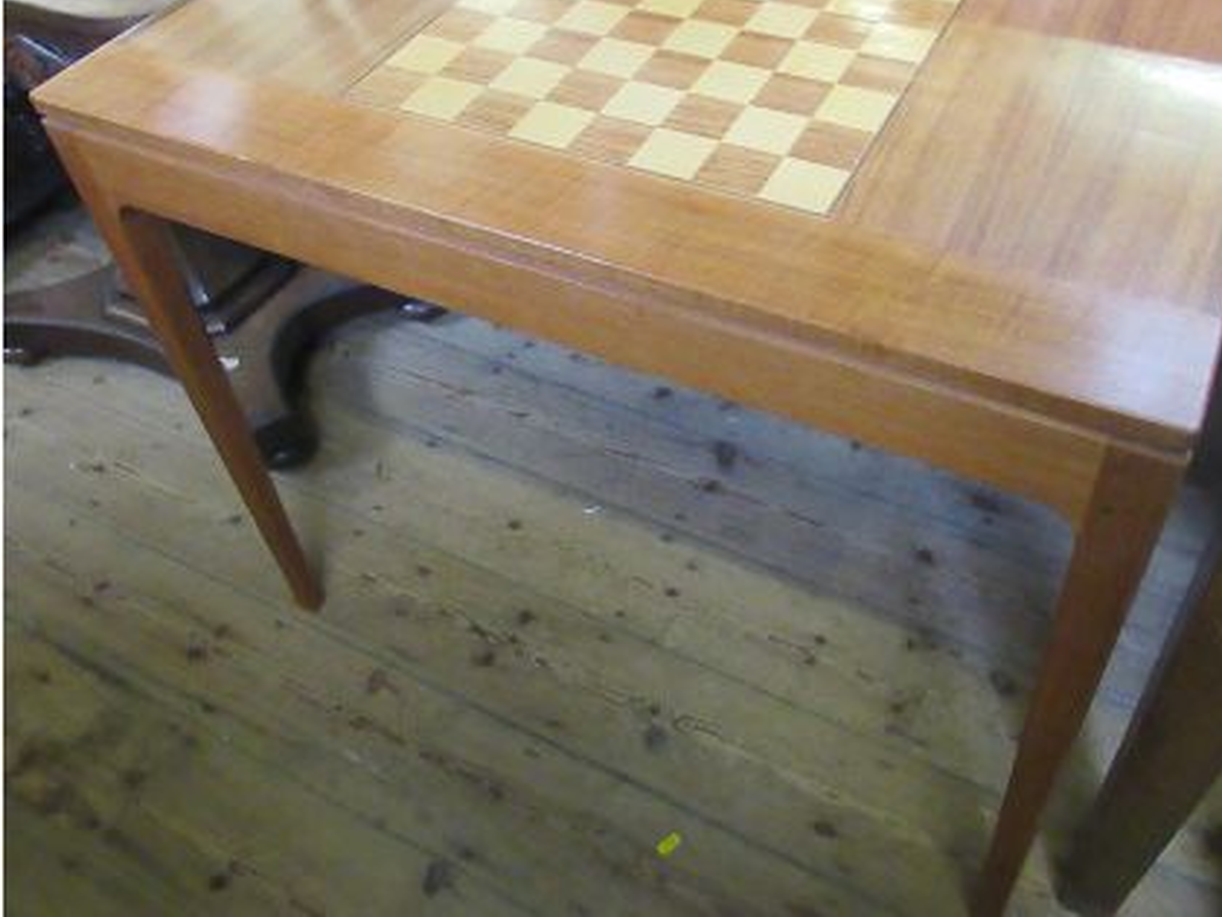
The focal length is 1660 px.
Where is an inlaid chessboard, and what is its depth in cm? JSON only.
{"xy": [688, 42], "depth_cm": 135.4}
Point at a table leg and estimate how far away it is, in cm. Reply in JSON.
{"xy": [202, 376], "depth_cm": 153.9}
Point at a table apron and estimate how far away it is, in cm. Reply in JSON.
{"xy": [600, 318], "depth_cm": 118.1}
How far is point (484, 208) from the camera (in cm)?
119.2
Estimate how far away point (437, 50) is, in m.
1.353
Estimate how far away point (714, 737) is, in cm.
167.6
